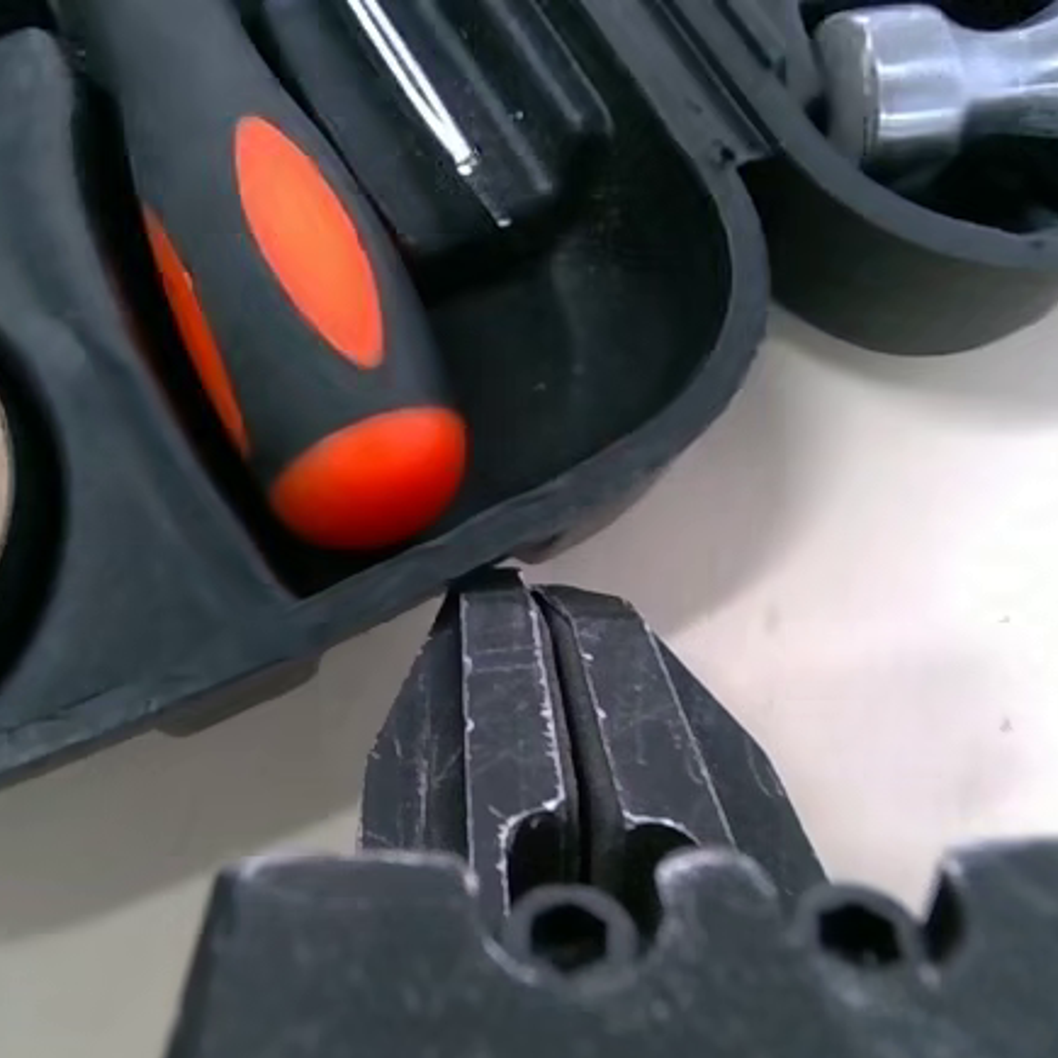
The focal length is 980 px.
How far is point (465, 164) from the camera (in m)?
0.124
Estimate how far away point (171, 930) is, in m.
0.110
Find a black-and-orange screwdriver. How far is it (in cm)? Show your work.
Location: (305, 327)
Opposite edges: (172, 298), (371, 207)
Apparent size = sqrt((371 - 172)^2 + (298 - 207)^2) = 219 px
Actual size: about 2.5 cm
Distance from the camera = focal length * actual size / apparent size = 980 * 2.5 / 219 = 11.2 cm
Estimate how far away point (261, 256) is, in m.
0.105
